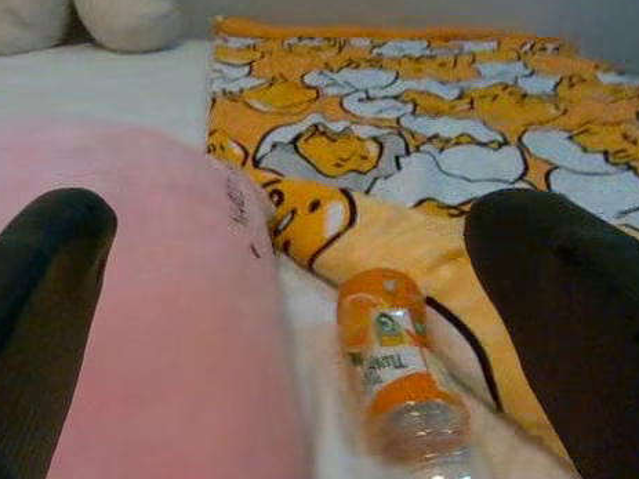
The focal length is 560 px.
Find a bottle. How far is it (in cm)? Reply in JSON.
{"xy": [417, 417], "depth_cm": 28.1}
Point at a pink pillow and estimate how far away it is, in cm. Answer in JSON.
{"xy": [184, 412], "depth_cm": 18.8}
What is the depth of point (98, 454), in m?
0.165
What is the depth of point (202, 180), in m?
0.331
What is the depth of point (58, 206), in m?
0.092
